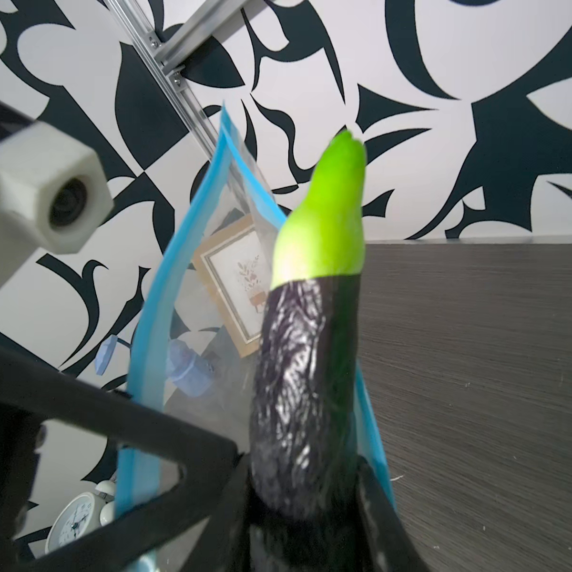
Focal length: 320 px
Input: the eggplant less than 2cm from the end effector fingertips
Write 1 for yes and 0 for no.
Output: 0
